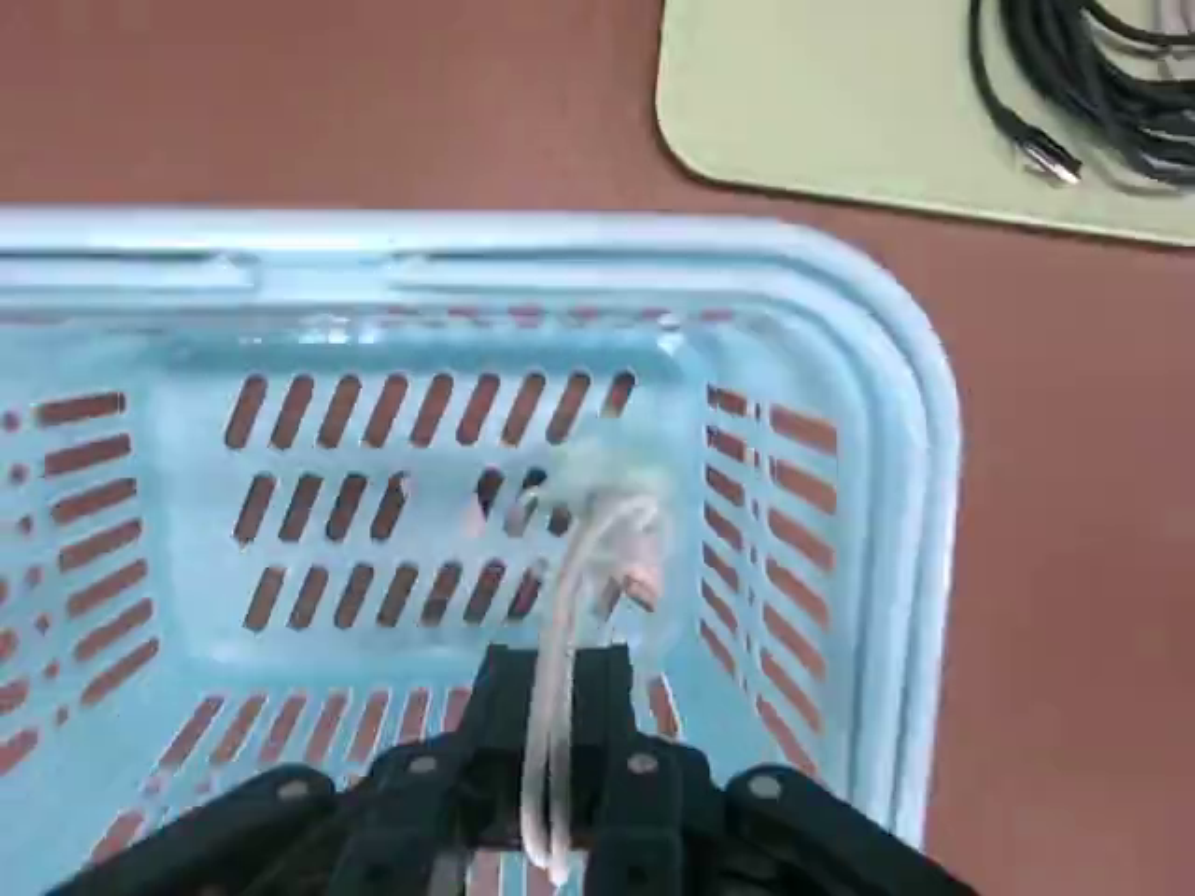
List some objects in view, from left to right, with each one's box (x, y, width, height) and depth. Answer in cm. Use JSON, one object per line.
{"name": "light blue plastic basket", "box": [0, 211, 960, 683], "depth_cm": 34.5}
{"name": "light green tray", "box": [657, 0, 538, 245], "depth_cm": 33.6}
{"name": "black cable", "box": [967, 0, 228, 187], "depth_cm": 32.9}

